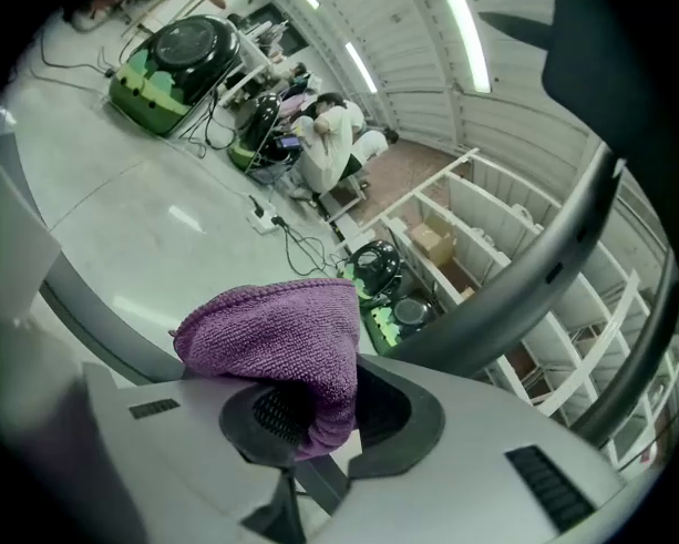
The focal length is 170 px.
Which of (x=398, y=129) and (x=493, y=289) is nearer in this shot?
(x=493, y=289)

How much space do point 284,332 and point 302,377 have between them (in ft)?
0.071

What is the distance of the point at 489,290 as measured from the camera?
0.094 m

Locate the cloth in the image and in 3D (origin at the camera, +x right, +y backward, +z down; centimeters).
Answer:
(281, 334), at (-2.6, -7.0, 2.8)

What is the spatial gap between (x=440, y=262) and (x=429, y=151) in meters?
2.712

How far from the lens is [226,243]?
387mm

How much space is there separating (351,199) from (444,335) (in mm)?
3105

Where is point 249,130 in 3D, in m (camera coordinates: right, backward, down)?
(-0.435, -0.607, -0.686)

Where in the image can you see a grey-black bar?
(88, 317)

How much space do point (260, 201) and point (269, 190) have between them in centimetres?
31.5

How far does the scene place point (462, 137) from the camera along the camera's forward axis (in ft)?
6.583

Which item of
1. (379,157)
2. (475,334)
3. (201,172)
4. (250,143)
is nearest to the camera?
(475,334)

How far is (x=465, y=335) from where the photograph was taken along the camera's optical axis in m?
0.088

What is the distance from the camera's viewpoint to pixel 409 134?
296.9 cm

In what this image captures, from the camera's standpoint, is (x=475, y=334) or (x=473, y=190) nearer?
(x=475, y=334)

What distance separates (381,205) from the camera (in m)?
2.546

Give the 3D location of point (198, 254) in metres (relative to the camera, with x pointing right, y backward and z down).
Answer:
(-0.294, -0.290, -0.036)

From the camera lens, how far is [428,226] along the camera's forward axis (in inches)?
45.41

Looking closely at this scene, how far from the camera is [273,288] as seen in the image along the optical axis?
0.083 meters
